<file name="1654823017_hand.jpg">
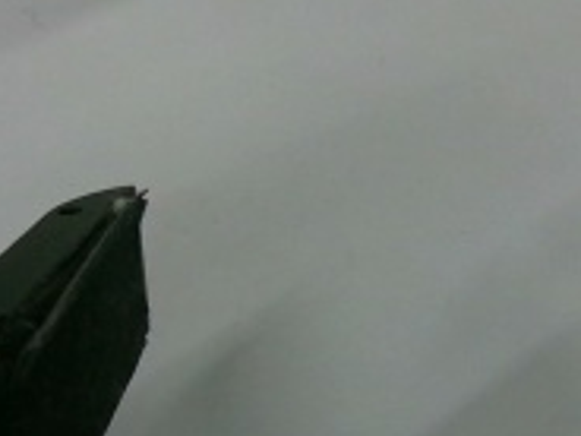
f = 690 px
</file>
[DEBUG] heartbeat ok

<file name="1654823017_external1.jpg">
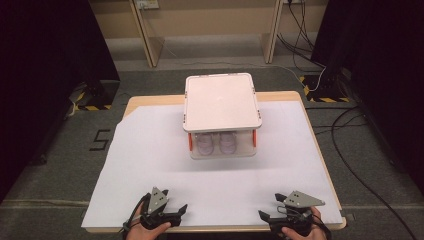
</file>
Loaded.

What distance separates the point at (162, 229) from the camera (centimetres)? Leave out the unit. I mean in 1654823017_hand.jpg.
13.6

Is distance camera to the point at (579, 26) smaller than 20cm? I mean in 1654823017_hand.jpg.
Yes

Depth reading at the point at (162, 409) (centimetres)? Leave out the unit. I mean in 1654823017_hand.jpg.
11.8

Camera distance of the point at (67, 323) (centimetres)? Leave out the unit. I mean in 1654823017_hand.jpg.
7.2

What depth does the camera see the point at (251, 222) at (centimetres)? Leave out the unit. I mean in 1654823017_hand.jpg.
13.5

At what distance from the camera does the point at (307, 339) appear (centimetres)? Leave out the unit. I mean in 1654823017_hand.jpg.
12.2

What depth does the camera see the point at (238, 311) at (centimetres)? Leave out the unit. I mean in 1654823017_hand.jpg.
12.6

